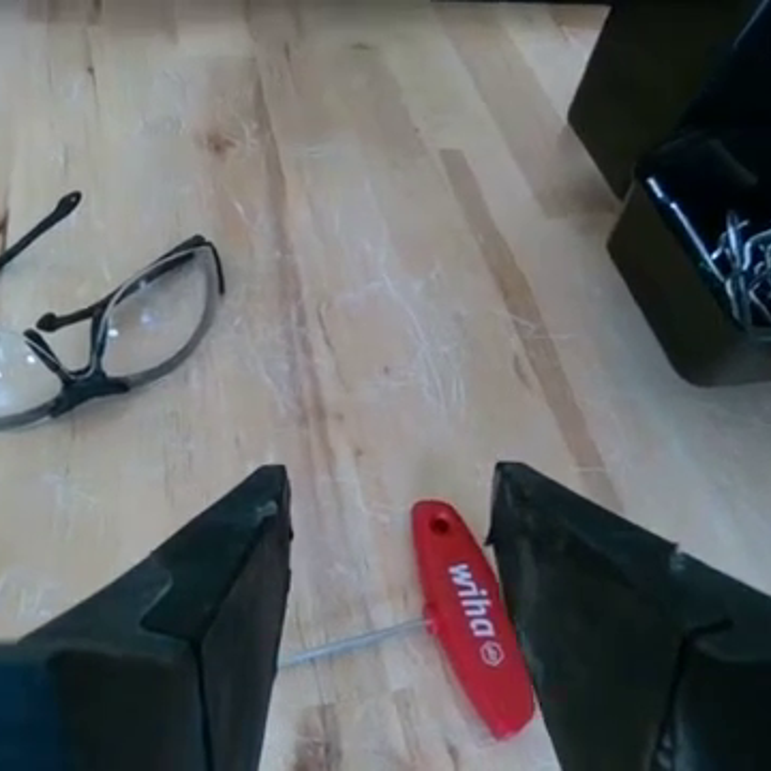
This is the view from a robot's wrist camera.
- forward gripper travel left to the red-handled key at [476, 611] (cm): 8.3
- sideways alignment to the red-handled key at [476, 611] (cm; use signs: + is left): -3.7
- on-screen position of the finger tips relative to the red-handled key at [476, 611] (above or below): above
